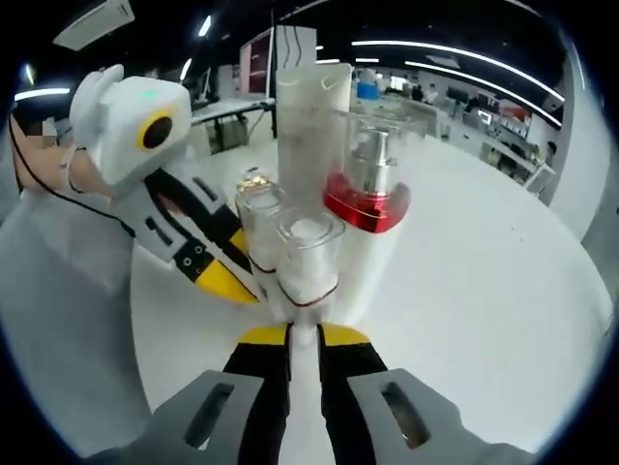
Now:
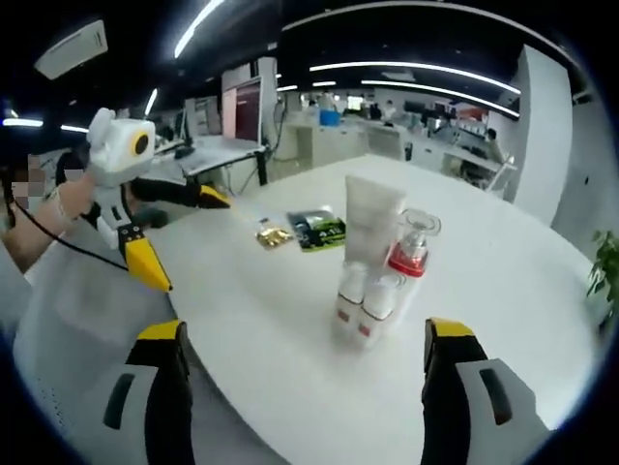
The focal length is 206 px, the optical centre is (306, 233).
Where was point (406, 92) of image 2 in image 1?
[450, 79]
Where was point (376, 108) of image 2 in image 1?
[419, 90]
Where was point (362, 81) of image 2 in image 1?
[405, 62]
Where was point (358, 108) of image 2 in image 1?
[400, 88]
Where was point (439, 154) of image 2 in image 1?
[477, 142]
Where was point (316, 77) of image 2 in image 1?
[359, 53]
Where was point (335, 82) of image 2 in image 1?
[378, 60]
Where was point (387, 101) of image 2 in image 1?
[430, 84]
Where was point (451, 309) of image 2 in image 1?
[456, 316]
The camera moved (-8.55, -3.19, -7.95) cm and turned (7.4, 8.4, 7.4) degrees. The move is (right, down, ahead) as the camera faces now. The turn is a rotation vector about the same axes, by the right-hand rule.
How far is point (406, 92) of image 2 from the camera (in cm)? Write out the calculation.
Match in image 1: (450, 79)
Lens distortion: too large to triangulate
Depth by eye ≈ 371.4 cm
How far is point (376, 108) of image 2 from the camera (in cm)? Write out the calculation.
Match in image 1: (419, 90)
Lens distortion: too large to triangulate
Depth by eye ≈ 439.1 cm
